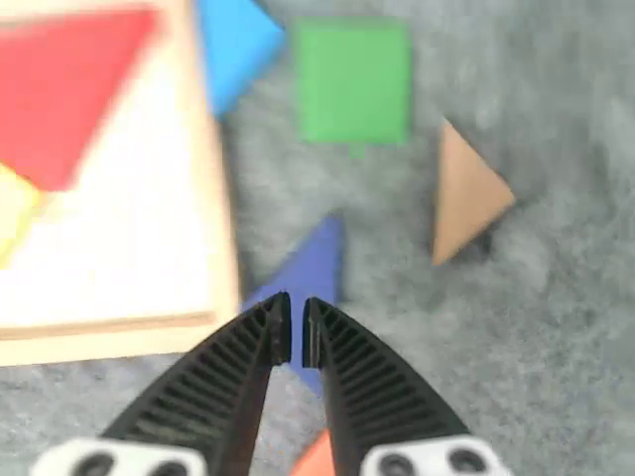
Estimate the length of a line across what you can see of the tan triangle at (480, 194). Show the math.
Physical size ≈ 2.5 cm
Edge pixels: (438, 192), (514, 197)
Size in pixels = sqrt((514 - 438)^2 + (197 - 192)^2) = 76 px
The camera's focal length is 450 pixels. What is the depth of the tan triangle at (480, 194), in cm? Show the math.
Depth = focal length * physical size / size in pixels = 450 * 2.5 / 76 = 14.8 cm
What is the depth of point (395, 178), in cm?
15.8
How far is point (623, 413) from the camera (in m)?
0.17
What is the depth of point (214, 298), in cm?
15.6
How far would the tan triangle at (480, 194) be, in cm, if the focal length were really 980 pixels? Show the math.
Depth = focal length * physical size / size in pixels = 980 * 2.5 / 76 = 32.2 cm
